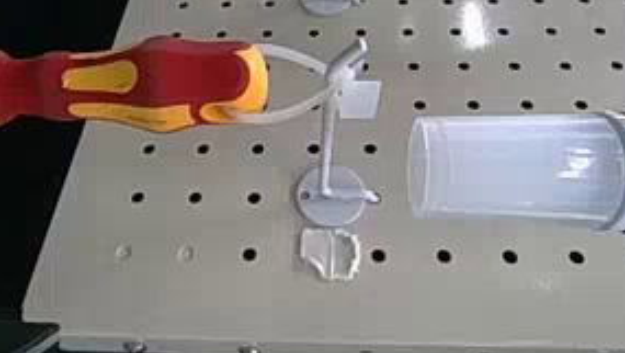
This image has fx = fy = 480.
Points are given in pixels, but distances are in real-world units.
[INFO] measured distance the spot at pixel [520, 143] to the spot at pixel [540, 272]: 11 centimetres.
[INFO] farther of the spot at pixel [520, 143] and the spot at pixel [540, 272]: The spot at pixel [540, 272].
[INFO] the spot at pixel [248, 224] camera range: 23 centimetres.
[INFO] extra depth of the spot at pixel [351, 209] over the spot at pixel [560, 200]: 10 centimetres.
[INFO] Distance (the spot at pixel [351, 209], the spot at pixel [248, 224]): 5 centimetres.
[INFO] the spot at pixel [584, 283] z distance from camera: 21 centimetres.
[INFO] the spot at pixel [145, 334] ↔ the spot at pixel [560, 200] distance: 16 centimetres.
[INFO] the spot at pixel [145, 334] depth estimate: 20 centimetres.
